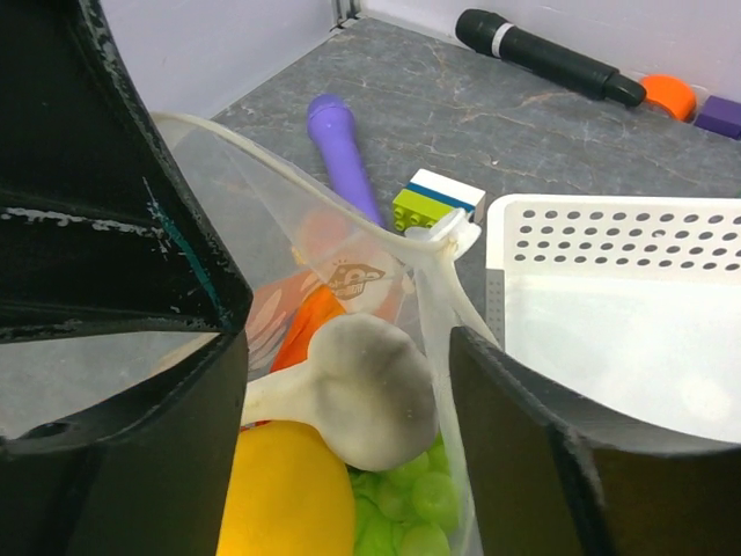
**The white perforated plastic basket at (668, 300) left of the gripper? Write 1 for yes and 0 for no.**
0

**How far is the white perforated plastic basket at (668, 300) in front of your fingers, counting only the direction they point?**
14.1 centimeters.

